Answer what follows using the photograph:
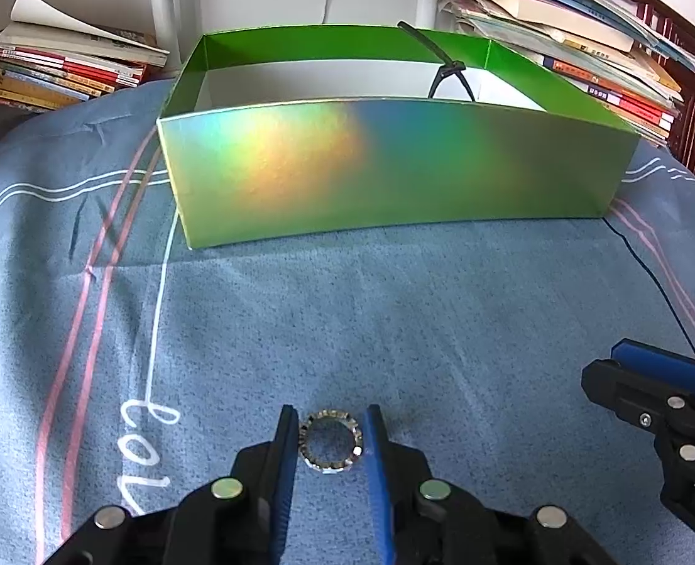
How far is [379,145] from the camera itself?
162 millimetres

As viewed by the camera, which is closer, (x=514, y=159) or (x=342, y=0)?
(x=514, y=159)

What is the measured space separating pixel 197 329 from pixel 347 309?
0.210ft

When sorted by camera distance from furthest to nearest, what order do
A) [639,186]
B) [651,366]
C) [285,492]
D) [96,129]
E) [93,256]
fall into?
1. [96,129]
2. [639,186]
3. [93,256]
4. [651,366]
5. [285,492]

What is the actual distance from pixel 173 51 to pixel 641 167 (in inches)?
22.23

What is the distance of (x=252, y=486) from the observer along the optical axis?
0.077m

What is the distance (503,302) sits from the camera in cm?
17.3

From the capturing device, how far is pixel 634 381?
0.364 feet

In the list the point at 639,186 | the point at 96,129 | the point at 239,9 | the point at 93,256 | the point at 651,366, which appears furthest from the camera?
the point at 239,9

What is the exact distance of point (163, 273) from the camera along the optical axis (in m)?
0.172

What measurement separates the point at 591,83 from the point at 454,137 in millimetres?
338

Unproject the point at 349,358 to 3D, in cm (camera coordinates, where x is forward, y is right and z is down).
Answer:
(14.8, 0.1, 2.9)

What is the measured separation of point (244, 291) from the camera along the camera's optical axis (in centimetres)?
16.8

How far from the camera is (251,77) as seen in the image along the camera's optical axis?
11.68 inches

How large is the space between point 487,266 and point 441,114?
7.9cm

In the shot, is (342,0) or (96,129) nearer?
(96,129)

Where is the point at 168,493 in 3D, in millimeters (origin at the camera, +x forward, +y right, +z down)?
(105, -60, 69)

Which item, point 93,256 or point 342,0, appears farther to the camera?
point 342,0

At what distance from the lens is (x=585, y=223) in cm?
22.6

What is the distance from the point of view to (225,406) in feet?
0.426

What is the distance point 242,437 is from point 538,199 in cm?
20.2

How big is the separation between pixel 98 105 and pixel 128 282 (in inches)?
11.78

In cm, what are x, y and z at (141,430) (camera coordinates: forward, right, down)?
(11.9, -7.5, 5.3)
